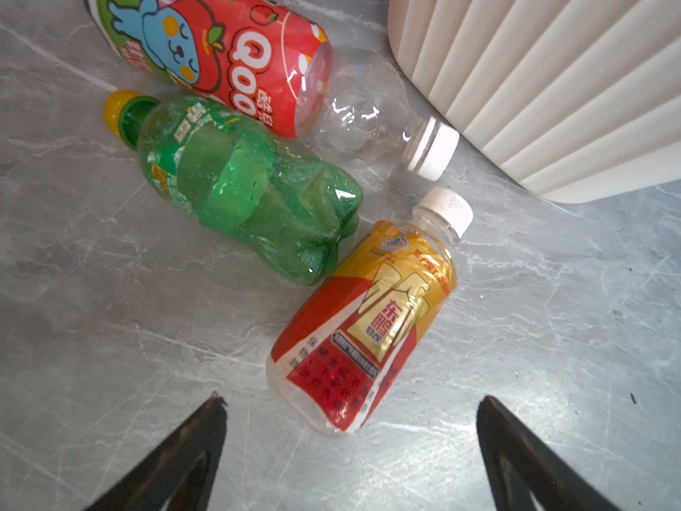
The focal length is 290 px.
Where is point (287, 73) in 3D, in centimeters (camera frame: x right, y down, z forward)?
(-2.7, -8.6, 14.5)

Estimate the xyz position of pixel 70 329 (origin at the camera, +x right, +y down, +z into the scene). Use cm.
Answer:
(-16.9, 4.3, 18.8)

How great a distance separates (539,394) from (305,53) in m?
0.241

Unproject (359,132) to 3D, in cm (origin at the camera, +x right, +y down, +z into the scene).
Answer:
(1.1, -6.7, 16.6)

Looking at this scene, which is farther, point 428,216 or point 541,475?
point 428,216

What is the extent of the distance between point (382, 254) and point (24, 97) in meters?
0.263

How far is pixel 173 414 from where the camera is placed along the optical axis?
184 millimetres

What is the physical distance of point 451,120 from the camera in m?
0.185

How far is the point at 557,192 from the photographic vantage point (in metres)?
0.169

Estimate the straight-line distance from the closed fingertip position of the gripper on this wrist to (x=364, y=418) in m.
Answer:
0.047

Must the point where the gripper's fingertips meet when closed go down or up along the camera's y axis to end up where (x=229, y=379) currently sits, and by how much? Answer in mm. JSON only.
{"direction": "down", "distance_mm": 24}

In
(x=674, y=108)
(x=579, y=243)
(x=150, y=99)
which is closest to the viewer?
(x=674, y=108)

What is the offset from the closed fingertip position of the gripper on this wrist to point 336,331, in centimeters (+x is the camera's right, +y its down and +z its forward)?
(-0.5, -1.7, 3.6)

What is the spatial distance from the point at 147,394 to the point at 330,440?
11.7cm

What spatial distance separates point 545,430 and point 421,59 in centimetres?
23.5

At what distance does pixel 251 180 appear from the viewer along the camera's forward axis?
13.9cm

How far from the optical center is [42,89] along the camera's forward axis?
202 mm

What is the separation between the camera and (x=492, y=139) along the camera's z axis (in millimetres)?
170

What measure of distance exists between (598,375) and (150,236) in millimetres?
313

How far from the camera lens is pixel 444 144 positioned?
0.508 ft

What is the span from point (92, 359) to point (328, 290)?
0.161 m

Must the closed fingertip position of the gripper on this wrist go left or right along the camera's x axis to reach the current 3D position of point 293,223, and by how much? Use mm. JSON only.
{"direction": "left", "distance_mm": 25}

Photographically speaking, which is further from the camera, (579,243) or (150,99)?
(579,243)

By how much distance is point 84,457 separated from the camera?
0.596 feet

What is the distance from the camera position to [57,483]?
0.180m

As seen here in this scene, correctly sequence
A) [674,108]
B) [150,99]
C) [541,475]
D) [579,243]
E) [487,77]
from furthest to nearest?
1. [579,243]
2. [150,99]
3. [487,77]
4. [674,108]
5. [541,475]

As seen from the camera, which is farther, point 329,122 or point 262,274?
point 262,274
